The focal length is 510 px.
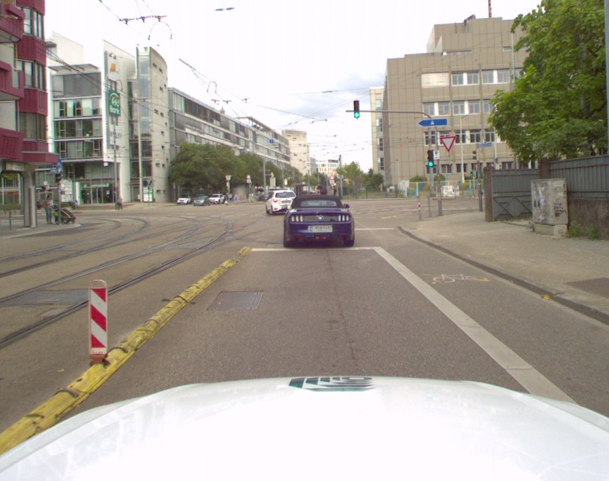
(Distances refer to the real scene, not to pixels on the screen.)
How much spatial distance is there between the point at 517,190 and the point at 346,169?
53.3 m

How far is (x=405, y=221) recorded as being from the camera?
21.1 metres

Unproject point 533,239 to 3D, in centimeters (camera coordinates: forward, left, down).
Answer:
(1178, -542, -3)

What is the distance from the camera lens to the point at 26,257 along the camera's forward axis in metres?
14.2

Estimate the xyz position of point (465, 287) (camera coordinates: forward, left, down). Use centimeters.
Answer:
(769, -245, 68)

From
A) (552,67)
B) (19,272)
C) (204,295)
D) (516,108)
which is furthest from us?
(552,67)

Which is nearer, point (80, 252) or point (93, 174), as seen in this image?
point (80, 252)

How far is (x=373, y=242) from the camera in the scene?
564 inches

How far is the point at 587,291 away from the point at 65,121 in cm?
8409

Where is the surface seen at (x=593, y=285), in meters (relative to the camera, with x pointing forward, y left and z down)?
(6.85, -3.94, 0.58)

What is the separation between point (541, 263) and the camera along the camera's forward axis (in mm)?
8909

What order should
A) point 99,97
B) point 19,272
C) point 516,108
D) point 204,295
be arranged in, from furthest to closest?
point 99,97, point 516,108, point 19,272, point 204,295

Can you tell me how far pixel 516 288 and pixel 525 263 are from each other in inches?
71.9

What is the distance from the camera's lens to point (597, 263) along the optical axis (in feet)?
27.4

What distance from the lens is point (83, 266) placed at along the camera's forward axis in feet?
37.4

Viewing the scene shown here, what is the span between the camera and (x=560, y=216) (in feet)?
39.5

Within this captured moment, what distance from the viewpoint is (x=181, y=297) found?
713cm

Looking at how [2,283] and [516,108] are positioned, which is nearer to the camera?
[2,283]

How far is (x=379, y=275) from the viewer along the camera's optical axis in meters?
9.12

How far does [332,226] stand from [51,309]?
6.84 metres

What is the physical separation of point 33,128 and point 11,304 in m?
22.6

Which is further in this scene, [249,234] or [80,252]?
[249,234]

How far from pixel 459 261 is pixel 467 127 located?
7290 centimetres
